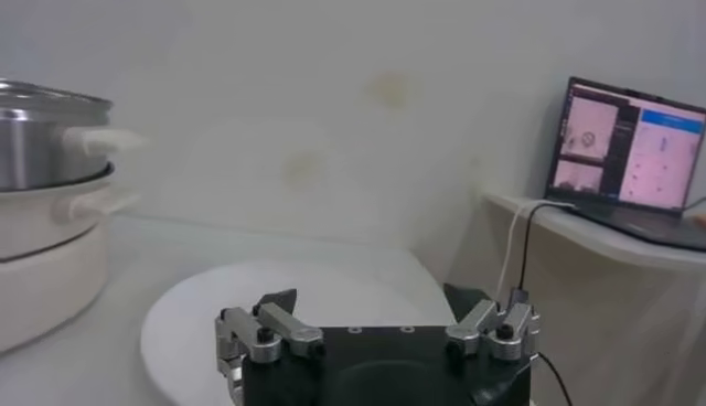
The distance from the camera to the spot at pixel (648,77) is 31.1 inches.
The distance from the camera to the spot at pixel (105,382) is 12.0 inches.
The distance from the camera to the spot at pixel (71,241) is 13.8 inches.
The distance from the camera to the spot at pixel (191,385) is 12.0 inches.
